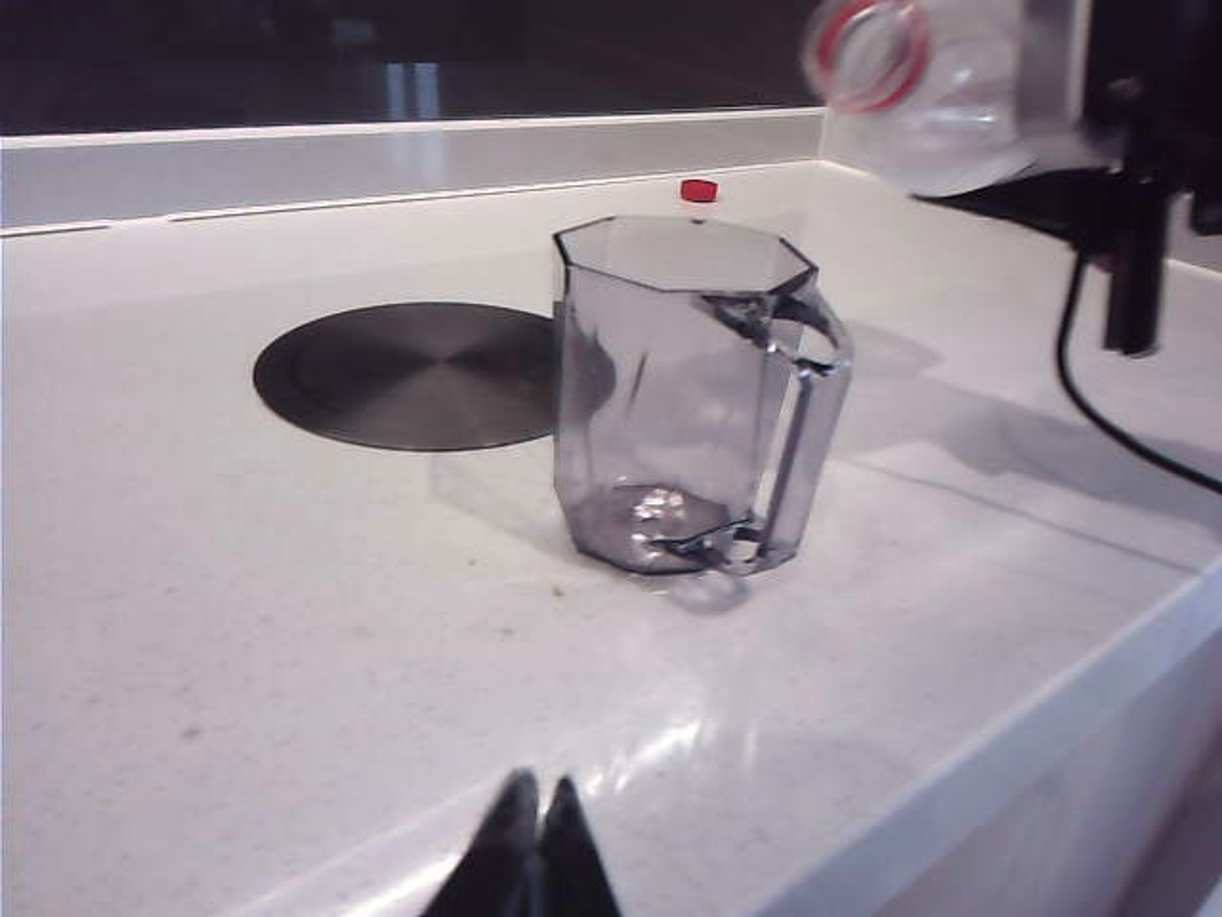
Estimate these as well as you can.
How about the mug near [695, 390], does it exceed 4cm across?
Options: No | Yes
Yes
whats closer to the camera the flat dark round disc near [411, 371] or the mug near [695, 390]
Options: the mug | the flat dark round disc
the mug
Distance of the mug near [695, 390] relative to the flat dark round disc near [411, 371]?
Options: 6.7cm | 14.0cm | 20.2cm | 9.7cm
20.2cm
